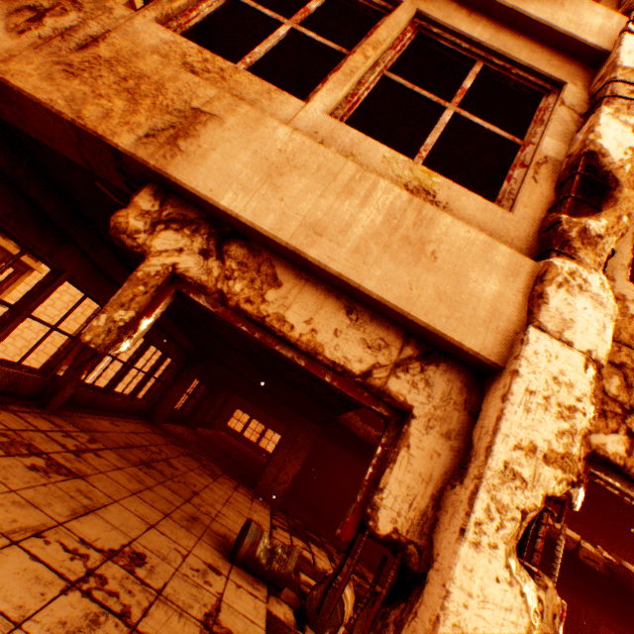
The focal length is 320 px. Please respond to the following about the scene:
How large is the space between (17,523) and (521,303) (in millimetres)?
4038

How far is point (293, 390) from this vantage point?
23.7ft

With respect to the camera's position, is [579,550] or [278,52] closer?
[278,52]

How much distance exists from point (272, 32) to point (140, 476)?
22.2 ft

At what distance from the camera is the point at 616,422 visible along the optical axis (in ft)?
5.22

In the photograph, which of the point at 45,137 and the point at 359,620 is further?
the point at 45,137

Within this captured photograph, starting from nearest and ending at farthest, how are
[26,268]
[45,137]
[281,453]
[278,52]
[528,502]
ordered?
[528,502], [45,137], [278,52], [281,453], [26,268]

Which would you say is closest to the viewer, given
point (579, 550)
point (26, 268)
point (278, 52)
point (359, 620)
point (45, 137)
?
point (359, 620)

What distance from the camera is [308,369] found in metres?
1.55

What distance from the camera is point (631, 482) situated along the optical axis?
154cm

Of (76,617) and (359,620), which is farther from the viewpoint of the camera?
(76,617)

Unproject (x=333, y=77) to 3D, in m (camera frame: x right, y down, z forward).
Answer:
(0.11, -1.67, 2.21)

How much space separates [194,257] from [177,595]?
128 inches

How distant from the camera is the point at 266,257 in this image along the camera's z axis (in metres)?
1.67

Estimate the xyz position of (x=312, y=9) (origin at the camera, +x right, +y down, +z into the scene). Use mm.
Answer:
(-37, -2526, 2604)

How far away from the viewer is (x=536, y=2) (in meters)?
2.69

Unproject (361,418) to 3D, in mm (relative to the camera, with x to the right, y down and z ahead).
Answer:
(2210, 5090, 15891)

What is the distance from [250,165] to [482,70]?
7.87 ft

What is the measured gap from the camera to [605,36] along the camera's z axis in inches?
104

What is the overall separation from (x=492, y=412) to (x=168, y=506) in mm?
5121

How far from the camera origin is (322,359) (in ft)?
5.03

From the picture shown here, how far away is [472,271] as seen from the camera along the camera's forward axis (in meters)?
1.63

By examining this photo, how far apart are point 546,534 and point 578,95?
7.37m
